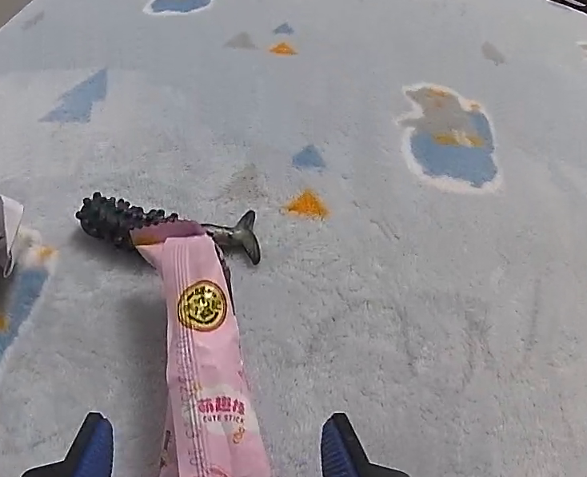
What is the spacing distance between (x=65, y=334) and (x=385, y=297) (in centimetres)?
11.9

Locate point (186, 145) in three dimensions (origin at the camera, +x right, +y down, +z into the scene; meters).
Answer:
(-0.050, -0.046, 0.229)

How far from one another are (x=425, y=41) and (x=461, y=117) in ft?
0.296

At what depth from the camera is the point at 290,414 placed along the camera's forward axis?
14.9 cm

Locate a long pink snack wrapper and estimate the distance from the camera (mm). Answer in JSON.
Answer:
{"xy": [214, 434], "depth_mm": 124}

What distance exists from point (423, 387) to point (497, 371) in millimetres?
31

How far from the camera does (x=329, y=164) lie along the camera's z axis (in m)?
0.224

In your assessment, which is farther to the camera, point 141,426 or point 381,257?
point 381,257

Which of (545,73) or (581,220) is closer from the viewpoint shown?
(581,220)

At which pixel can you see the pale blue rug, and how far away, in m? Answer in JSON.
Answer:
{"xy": [494, 330], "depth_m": 0.174}

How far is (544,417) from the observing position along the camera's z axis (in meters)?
0.152

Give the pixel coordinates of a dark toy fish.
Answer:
(126, 228)

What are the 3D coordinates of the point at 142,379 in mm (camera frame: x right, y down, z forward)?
(-50, 46, 153)

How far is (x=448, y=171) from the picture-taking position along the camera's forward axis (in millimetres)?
227

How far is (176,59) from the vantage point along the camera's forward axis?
28.3cm

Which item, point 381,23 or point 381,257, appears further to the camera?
point 381,23

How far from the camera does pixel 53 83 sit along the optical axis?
270 millimetres

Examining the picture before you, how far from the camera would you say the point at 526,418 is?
152 mm

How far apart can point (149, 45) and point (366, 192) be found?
182mm

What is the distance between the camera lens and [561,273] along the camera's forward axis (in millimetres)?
194
